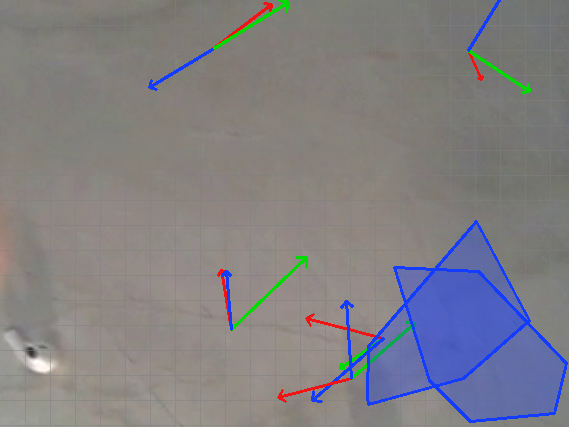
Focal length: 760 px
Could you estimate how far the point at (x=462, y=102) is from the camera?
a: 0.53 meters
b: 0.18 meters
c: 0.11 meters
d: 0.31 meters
d
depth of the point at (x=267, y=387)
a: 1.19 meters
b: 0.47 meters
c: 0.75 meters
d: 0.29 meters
d
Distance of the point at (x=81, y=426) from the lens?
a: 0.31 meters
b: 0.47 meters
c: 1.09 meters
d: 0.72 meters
a
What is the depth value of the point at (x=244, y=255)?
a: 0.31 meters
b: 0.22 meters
a
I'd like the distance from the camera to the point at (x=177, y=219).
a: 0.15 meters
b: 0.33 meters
b
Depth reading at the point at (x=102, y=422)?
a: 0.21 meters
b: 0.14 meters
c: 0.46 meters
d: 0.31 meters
d
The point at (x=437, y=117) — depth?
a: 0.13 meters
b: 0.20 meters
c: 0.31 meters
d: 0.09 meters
c
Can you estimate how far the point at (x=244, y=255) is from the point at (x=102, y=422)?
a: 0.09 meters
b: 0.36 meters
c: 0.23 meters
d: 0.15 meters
a
